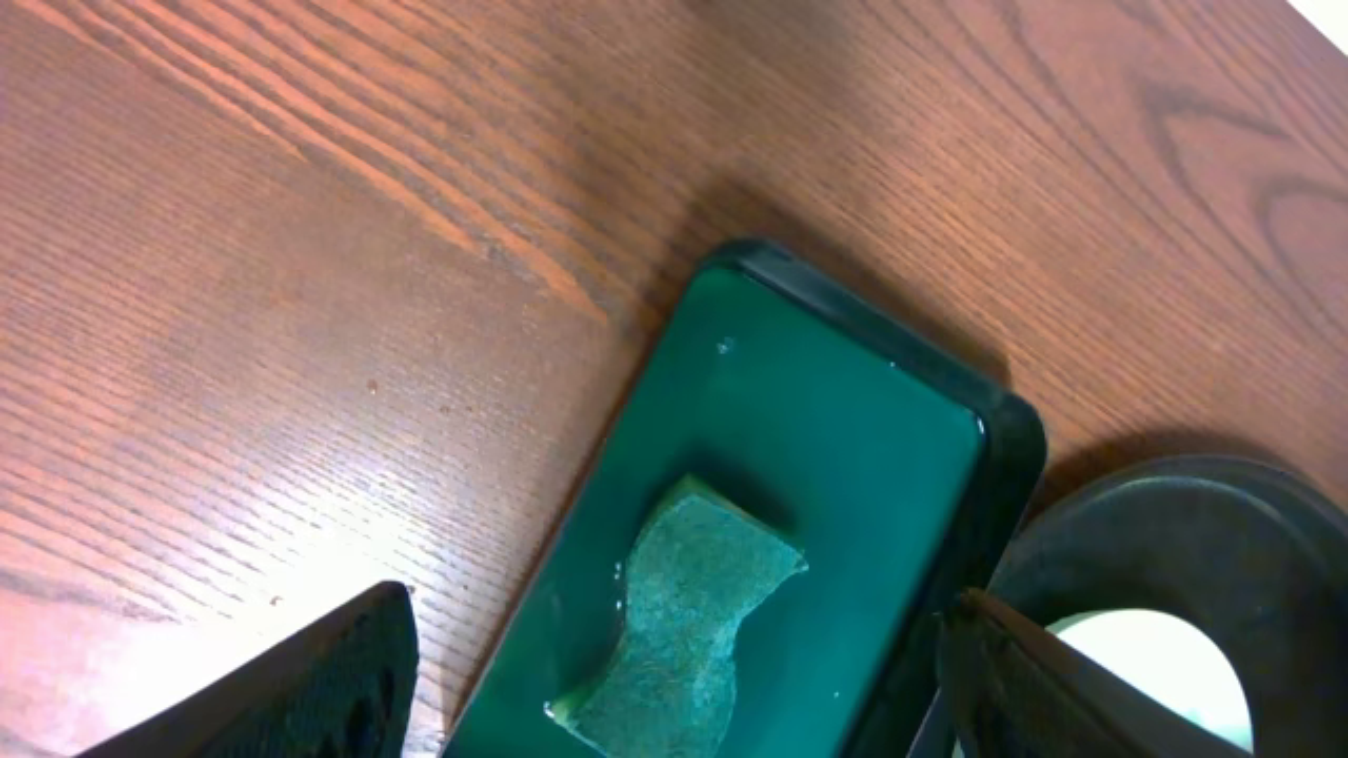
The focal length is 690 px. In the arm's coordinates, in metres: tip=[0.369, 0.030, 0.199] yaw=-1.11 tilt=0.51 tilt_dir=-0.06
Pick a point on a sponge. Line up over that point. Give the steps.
Sponge: pixel (685, 620)
Spot straight below the gripper: (548, 445)
Error right in the picture ≈ 0.055 m
Error up in the picture ≈ -0.071 m
Picture right, in the arm's axes = (cos(yaw), sin(yaw)) = (cos(-1.11), sin(-1.11)) = (0.445, -0.896)
Picture up, in the arm's axes = (-sin(yaw), cos(yaw)) = (0.896, 0.445)
Move = error right * picture right + error up * picture up = 0.055 * (0.445, -0.896) + (-0.071) * (0.896, 0.445) = (-0.039, -0.081) m
New position = tip + move = (0.369, 0.030) + (-0.039, -0.081) = (0.330, -0.051) m
Length of the move = sqrt((-0.039)^2 + (-0.081)^2) = 0.090 m
Lined up to begin with (within 0.02 m)? 0.090 >= 0.02, so no
